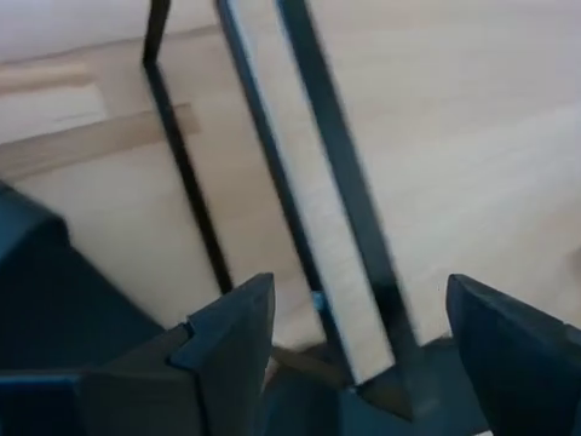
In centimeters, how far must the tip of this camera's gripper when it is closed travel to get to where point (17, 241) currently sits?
14.9

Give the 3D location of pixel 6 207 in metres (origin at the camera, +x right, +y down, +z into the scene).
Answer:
(-0.121, -0.004, 0.178)

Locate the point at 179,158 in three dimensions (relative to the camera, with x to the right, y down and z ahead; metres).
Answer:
(-0.074, -0.040, 0.272)

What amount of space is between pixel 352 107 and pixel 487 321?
27.4 cm

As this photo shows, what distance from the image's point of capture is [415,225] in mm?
337

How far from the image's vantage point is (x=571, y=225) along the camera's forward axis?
0.419 meters

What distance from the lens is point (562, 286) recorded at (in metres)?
0.399

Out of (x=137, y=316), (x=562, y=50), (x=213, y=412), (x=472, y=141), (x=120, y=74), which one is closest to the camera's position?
(x=213, y=412)

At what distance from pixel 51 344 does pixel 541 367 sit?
0.218 metres

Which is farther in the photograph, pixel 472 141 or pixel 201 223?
pixel 472 141

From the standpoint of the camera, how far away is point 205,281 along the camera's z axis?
0.878ft

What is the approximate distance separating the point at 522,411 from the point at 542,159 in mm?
433

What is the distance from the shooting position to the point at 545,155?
1.366 feet

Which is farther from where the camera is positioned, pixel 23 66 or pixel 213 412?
pixel 23 66

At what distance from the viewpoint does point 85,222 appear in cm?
24.7

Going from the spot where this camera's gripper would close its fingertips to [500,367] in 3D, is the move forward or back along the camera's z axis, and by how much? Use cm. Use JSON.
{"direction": "back", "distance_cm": 3.3}

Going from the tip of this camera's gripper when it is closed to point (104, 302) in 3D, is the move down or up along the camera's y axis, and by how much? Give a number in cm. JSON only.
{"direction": "down", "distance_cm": 2.5}

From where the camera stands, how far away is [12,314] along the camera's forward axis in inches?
7.68

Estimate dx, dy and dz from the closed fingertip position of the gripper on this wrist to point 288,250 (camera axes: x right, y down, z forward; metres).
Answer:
(-0.021, 0.004, 0.184)

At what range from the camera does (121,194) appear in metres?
0.256

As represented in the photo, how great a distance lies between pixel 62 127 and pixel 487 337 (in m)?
0.259

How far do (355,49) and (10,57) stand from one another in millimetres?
244

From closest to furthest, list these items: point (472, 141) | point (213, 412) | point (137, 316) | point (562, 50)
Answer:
point (213, 412) → point (137, 316) → point (472, 141) → point (562, 50)

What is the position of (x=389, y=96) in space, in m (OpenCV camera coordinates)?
(0.089, -0.109, 0.344)

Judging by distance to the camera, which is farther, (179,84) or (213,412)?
(179,84)

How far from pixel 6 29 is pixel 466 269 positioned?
382 millimetres

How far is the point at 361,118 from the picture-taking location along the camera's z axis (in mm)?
330
